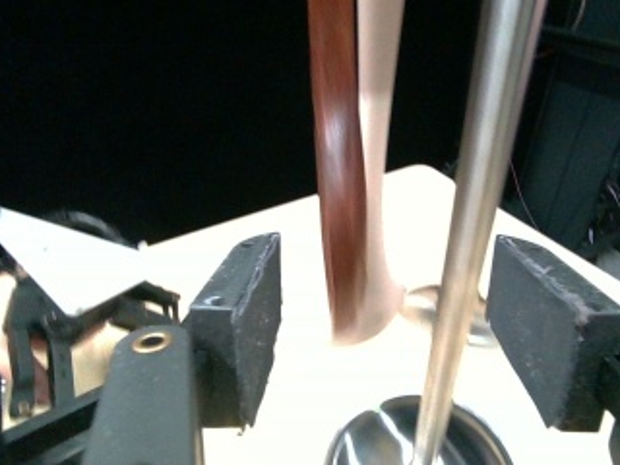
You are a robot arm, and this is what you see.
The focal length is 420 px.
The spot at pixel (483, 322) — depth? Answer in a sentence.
From where the picture was taken, the spot at pixel (483, 322) is about 16.5 in away.
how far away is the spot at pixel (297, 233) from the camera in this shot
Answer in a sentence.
Looking through the camera, the spot at pixel (297, 233) is about 22.0 in away.
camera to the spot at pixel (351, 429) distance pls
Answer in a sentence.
Looking through the camera, the spot at pixel (351, 429) is about 13.1 in away.
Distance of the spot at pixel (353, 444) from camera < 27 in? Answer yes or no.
yes
